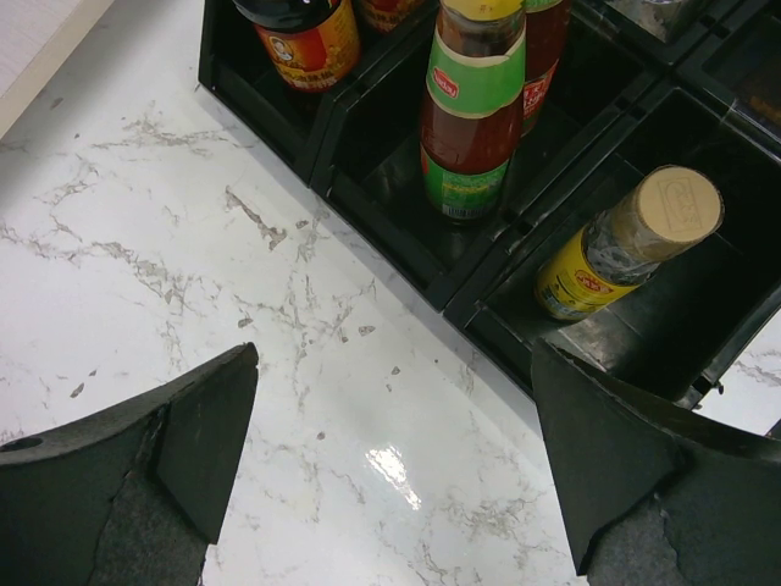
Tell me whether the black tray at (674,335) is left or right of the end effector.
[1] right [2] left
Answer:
1
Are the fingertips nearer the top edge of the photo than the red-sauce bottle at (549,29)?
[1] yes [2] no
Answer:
2
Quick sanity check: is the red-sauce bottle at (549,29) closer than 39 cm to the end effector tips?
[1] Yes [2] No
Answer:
1
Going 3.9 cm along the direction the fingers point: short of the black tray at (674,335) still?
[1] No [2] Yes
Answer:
2
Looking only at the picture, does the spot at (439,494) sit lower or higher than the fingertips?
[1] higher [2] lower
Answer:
2
